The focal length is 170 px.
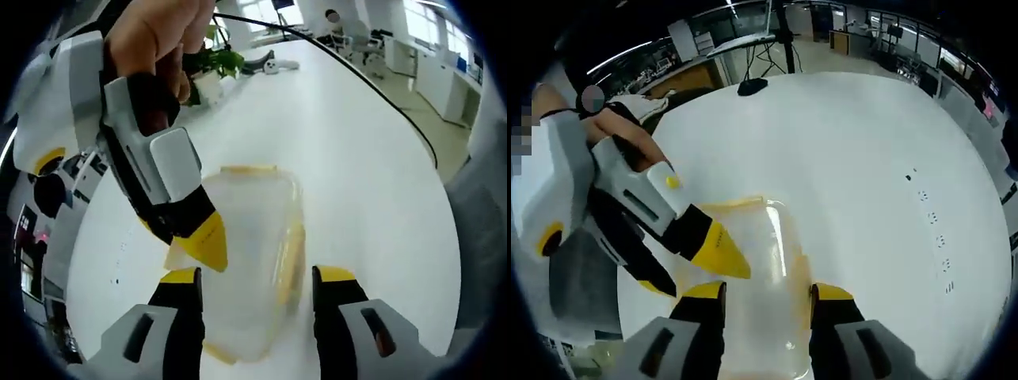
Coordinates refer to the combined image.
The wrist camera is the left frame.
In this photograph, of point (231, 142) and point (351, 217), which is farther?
point (231, 142)

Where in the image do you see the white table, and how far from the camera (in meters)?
[357, 158], 0.219 meters

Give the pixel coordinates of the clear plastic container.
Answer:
[253, 229]

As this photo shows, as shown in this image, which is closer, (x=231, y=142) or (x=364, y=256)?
(x=364, y=256)

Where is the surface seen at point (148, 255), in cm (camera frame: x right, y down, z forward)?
(-19.2, 11.4, 23.4)

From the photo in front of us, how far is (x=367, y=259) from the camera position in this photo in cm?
14.5

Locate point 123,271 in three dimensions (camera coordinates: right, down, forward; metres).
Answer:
(-0.271, 0.163, 0.229)

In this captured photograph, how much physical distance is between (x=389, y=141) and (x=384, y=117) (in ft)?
0.264

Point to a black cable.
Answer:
(376, 88)

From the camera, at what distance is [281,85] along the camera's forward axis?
1.425 feet

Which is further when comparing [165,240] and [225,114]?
[225,114]

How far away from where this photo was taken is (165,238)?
14.3cm

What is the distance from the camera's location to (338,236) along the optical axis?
172 mm

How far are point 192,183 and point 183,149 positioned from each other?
1.5 centimetres

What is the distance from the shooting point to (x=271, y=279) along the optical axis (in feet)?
0.554

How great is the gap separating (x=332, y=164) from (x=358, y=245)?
123mm

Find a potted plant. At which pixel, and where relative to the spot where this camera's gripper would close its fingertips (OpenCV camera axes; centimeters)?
[218, 62], offset (-11.8, -44.5, 27.1)

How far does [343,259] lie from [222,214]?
172 mm

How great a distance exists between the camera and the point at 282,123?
1.032ft

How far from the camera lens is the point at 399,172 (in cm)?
18.3

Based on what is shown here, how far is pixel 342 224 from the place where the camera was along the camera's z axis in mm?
178
